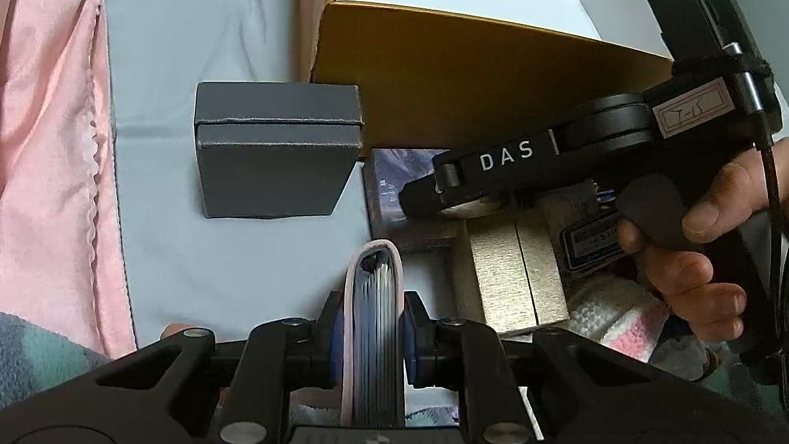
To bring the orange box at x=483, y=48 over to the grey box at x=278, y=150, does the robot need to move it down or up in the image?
Down.
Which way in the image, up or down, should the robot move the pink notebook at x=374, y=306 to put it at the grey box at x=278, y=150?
Up.
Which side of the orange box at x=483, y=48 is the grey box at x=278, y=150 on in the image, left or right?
Left.
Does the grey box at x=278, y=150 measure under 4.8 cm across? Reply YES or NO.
NO.
